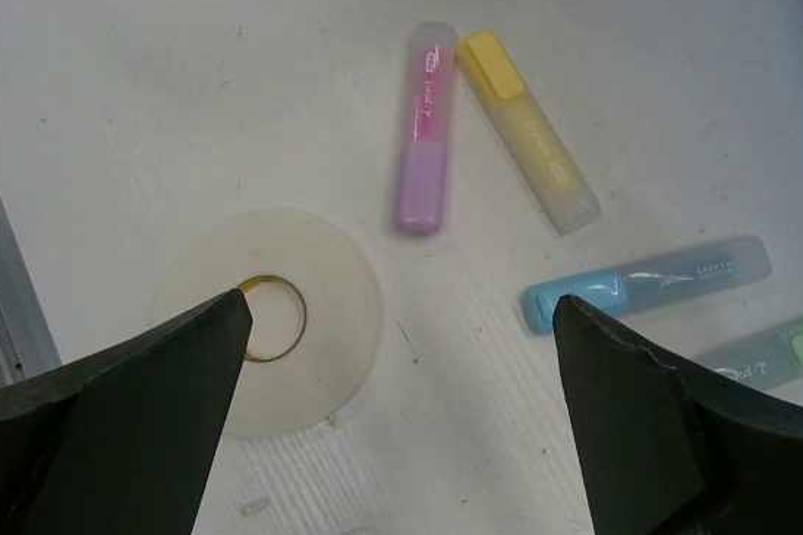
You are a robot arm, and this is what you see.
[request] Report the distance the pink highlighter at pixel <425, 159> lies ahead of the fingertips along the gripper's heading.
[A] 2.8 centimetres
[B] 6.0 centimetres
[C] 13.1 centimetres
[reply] C
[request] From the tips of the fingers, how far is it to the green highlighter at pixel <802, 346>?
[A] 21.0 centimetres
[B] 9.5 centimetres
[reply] A
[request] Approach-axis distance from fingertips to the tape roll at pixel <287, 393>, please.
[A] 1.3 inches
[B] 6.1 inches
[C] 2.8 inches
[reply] A
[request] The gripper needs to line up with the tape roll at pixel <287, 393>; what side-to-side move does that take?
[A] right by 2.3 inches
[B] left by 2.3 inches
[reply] B
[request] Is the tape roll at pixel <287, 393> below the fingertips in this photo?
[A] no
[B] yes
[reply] B
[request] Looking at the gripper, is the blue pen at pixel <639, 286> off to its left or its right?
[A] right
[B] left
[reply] A
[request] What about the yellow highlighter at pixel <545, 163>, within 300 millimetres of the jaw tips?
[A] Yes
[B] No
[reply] A
